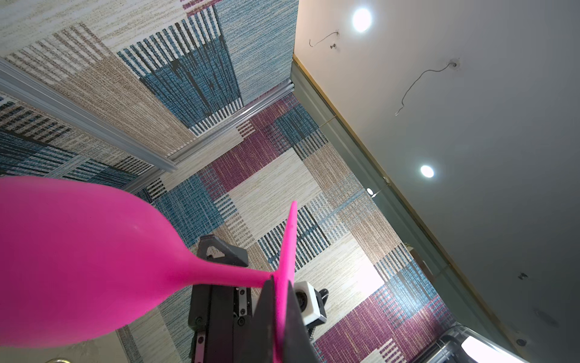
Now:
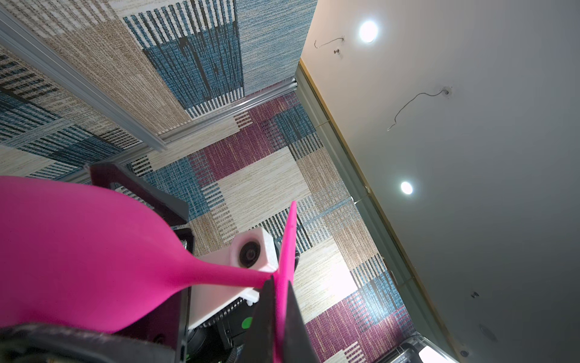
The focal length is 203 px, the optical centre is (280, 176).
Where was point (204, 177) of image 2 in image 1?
[215, 190]
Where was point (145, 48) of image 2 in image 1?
[141, 77]
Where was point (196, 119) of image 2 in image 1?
[201, 136]
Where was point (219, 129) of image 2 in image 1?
[224, 142]
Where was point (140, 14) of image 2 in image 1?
[131, 46]
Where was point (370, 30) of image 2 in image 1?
[363, 18]
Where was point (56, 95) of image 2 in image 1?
[70, 134]
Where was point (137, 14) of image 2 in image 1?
[129, 47]
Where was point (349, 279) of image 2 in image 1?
[374, 274]
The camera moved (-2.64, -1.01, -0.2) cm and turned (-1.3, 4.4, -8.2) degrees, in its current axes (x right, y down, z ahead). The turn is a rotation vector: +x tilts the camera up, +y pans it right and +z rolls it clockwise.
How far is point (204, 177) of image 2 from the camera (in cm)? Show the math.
Match in image 1: (215, 190)
Lens distortion: small
Without the rotation = (215, 190) rotated by (1.3, -4.4, 8.2) degrees = (196, 175)
Parallax in x = 196 − 204 = -8 px, too small to triangulate
Estimated depth ≈ 77.6 cm
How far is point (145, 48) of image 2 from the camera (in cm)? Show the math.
Match in image 1: (141, 77)
Lens distortion: small, but non-square pixels can throw off triangulation
Estimated depth ≈ 43.6 cm
